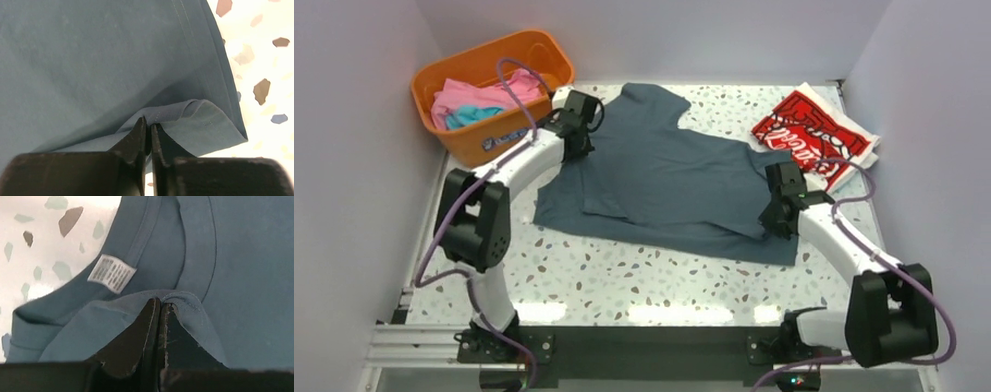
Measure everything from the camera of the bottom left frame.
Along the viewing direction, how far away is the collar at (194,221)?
23.2 centimetres.
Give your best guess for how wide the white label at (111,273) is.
2.9 centimetres.
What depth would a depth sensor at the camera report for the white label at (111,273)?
23.3 centimetres.
